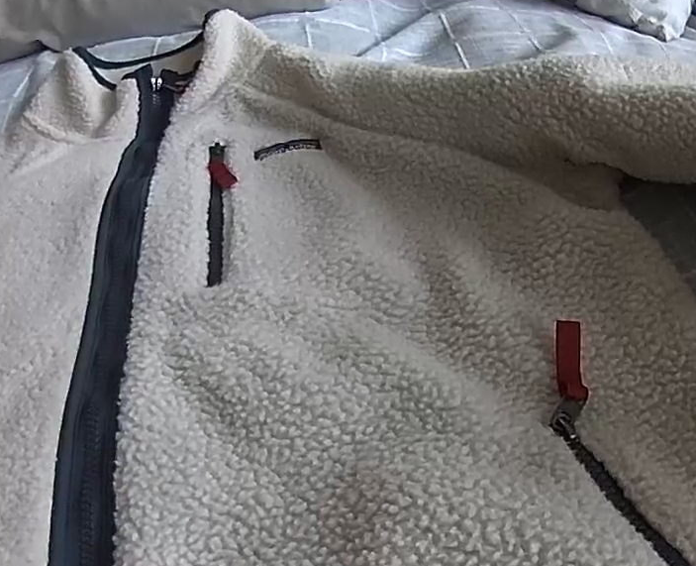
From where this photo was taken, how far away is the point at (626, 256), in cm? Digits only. 27.1
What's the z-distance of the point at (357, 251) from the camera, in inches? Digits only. 12.3
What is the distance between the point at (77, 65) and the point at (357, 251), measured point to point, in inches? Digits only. 13.4
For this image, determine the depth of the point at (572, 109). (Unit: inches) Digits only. 11.3
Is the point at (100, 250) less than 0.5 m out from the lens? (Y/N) Y
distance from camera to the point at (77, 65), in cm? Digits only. 47.6
